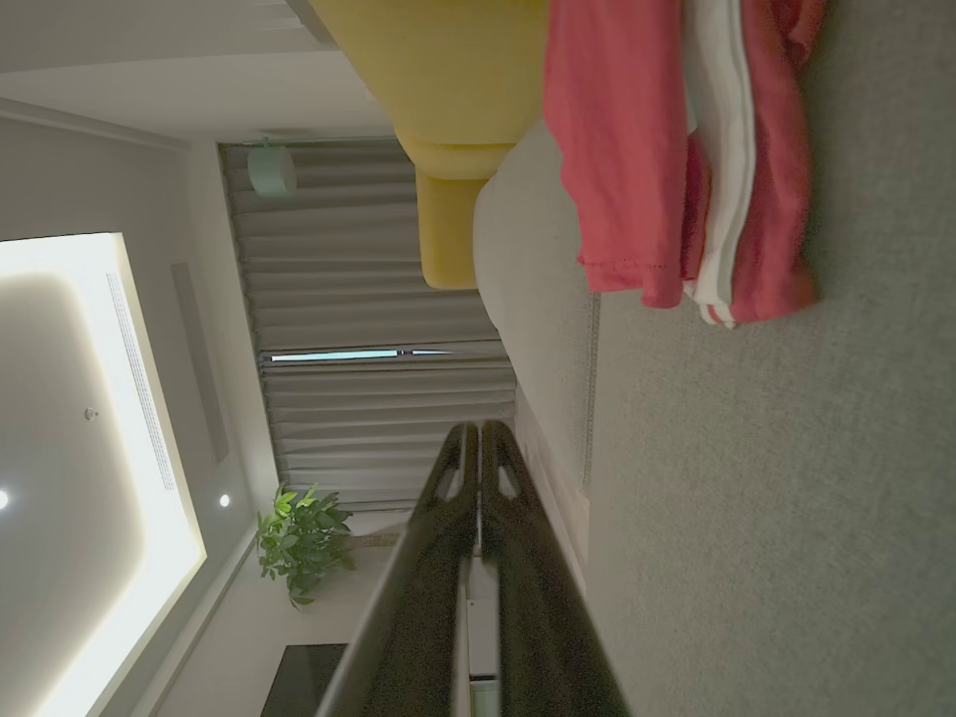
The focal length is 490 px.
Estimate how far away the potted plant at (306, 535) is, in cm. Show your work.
True size: about 70.7 cm
Edges: (262, 571), (340, 509)
Apparent size = sqrt((340 - 262)^2 + (571 - 509)^2) = 100 px
Distance from the camera = focal length * true size / apparent size = 490 * 70.7 / 100 = 346.4 cm
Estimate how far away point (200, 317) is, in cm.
354.8
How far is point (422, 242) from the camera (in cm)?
274.1
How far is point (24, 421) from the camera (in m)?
2.21
